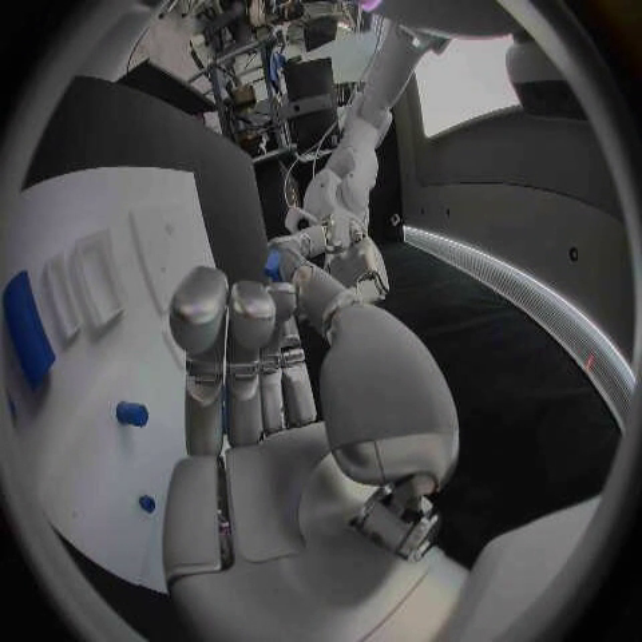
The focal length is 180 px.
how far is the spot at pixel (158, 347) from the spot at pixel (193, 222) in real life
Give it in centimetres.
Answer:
18.0 cm
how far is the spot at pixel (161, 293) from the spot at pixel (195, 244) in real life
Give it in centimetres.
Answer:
10.9 cm
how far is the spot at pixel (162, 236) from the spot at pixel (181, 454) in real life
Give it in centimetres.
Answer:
23.3 cm
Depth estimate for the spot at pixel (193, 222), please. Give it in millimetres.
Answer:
247 mm
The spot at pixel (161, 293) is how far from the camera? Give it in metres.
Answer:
0.176 m
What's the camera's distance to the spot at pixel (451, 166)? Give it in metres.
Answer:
1.160 m
